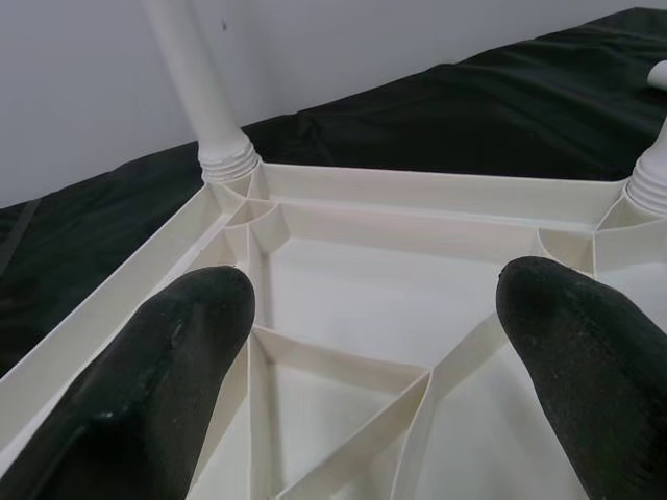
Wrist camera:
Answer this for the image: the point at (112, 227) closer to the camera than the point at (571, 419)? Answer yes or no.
No
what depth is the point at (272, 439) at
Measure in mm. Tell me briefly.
Estimated at 195 mm.
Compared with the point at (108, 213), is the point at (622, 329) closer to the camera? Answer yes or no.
Yes
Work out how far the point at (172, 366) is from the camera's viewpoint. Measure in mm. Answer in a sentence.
It's about 63 mm away.
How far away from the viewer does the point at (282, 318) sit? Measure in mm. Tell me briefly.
About 255 mm.
